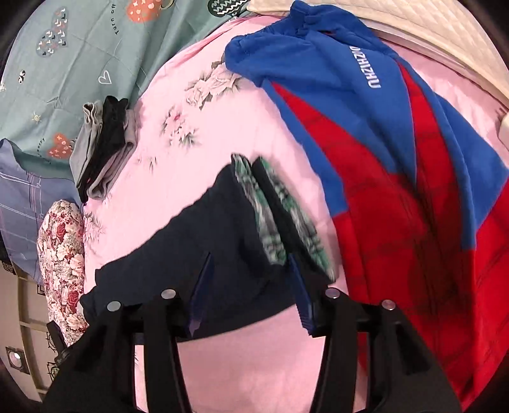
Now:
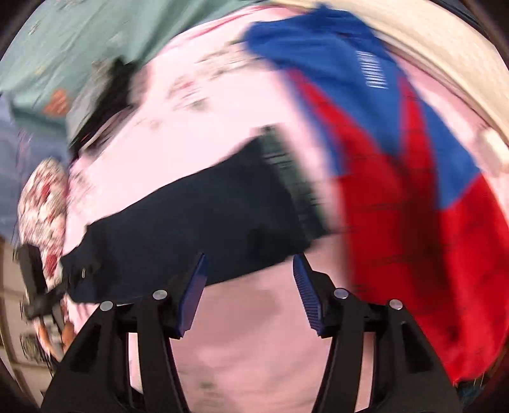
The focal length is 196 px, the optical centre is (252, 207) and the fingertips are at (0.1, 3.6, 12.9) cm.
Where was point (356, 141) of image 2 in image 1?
[358, 161]
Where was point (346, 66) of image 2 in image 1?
[336, 68]
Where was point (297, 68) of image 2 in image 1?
[278, 83]
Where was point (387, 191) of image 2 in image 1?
[400, 220]
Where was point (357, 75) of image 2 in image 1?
[353, 77]
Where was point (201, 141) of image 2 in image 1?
[194, 179]
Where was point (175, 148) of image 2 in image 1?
[171, 187]
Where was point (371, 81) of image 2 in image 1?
[369, 81]
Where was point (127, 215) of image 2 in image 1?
[135, 257]
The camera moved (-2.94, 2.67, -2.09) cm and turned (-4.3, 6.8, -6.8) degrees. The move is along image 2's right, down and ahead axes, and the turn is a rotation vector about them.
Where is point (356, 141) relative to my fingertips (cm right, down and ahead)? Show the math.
In image 1: (358, 161)
Lens distortion: too large to triangulate
Estimated depth ≈ 15.8 cm
Right of the camera ≈ 9.8 cm
Down from the camera ≈ -6.2 cm
Offset = (right, down, depth) − fingertips = (9.8, -6.2, 15.8) − (0.1, 3.6, 12.9) = (9.7, -9.8, 2.9) cm
Between the fingers? no
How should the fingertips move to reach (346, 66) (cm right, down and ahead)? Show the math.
In image 1: (336, 68)
Lens distortion: too large to triangulate
Estimated depth ≈ 18.1 cm
Right of the camera ≈ 12.1 cm
Down from the camera ≈ -18.1 cm
Offset = (right, down, depth) − fingertips = (12.1, -18.1, 18.1) − (0.1, 3.6, 12.9) = (12.0, -21.7, 5.2) cm
Between the fingers? no
